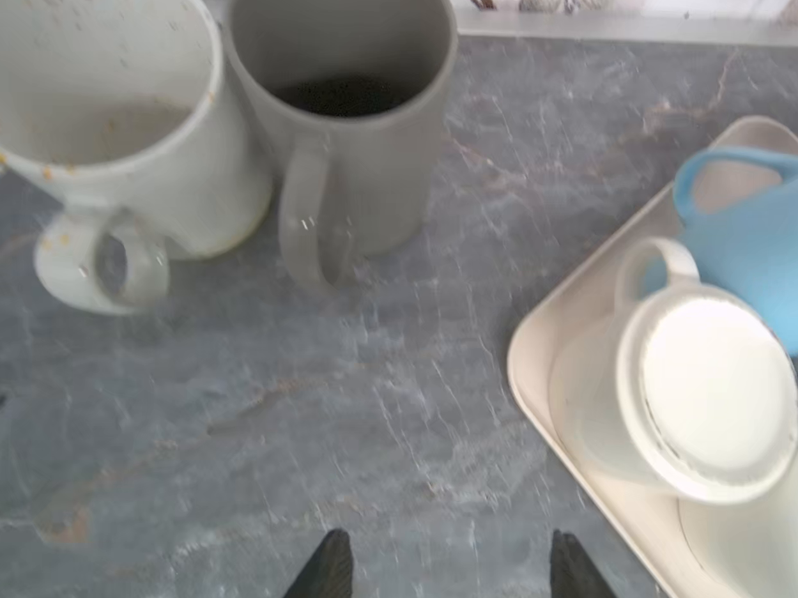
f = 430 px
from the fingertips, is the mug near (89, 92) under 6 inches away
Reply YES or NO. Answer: NO
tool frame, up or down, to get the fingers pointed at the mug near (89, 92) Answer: up
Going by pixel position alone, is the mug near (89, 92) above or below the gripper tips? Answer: above
